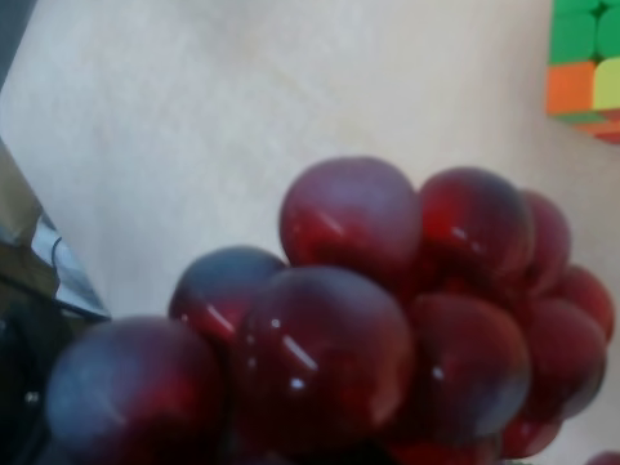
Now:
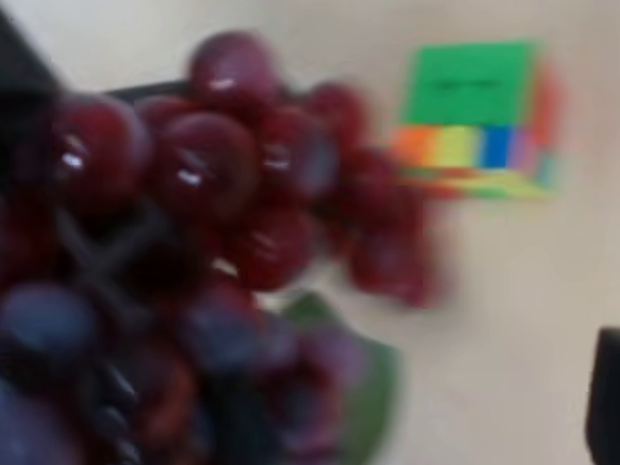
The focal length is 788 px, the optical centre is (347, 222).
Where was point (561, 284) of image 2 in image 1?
out of view
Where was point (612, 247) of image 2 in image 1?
out of view
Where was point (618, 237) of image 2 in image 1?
out of view
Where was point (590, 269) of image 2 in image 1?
out of view
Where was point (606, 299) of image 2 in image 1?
out of view
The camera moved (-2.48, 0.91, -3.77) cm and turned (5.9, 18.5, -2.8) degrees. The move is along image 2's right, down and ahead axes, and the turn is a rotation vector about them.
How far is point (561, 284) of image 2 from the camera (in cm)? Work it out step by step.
In image 1: out of view, so can't triangulate
Estimated depth ≈ 32.6 cm
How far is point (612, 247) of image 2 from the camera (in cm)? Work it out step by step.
In image 1: out of view, so can't triangulate
Estimated depth ≈ 31.9 cm
